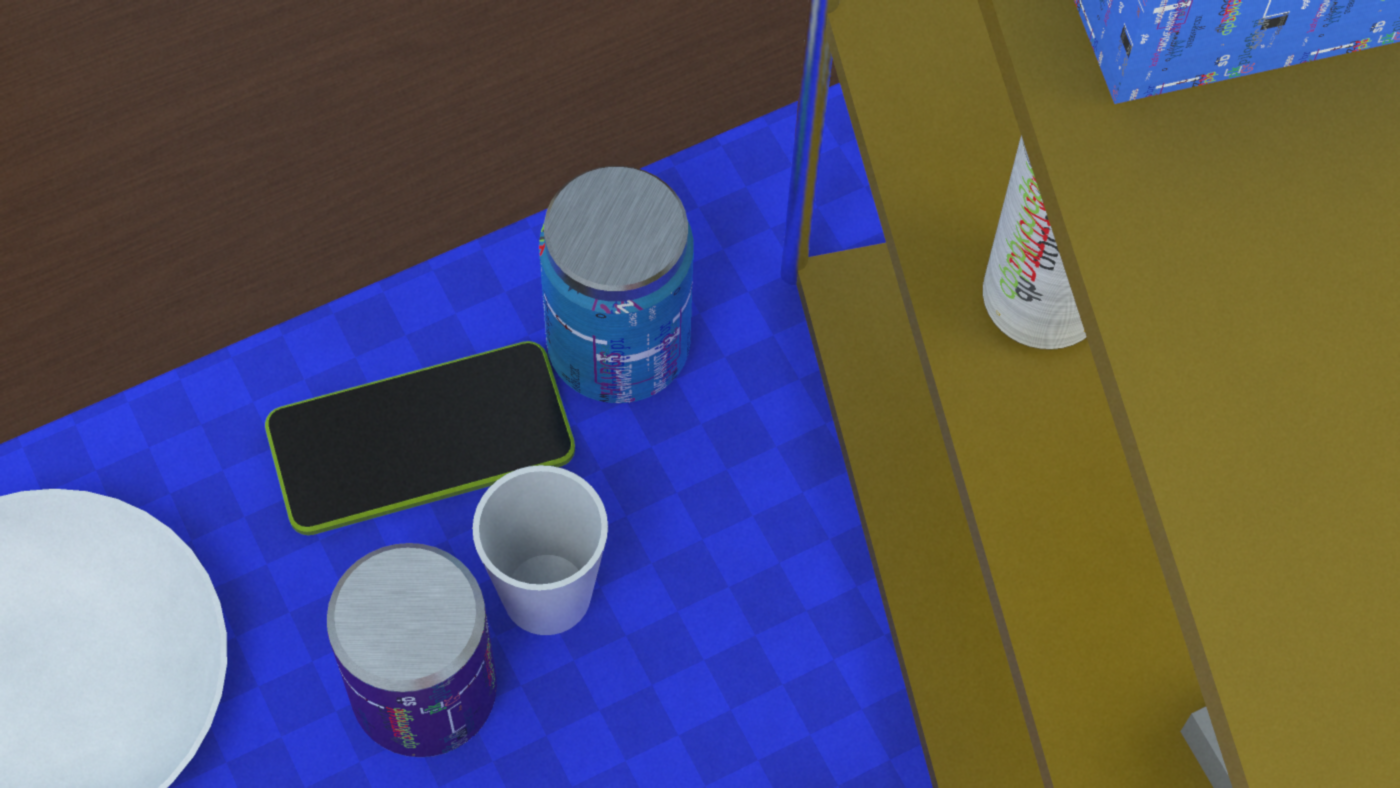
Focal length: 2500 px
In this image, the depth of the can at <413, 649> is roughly 1.16 m.
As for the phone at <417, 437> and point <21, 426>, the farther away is point <21, 426>.
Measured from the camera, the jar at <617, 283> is 1.22 m away.
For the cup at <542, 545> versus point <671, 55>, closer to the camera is the cup at <542, 545>.
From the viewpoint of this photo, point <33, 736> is 1.25 m away.
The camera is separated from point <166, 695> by 1.25 m.
